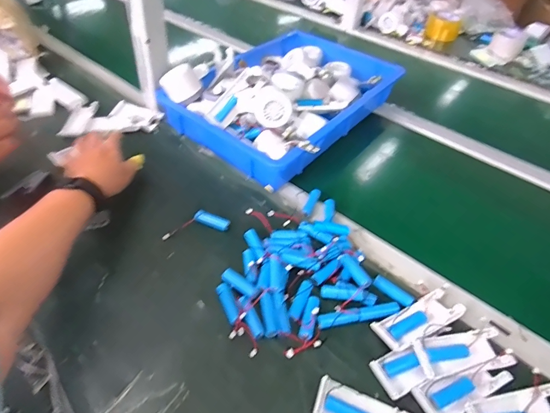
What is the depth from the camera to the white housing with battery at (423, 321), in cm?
43.4
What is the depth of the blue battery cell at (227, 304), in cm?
44.0
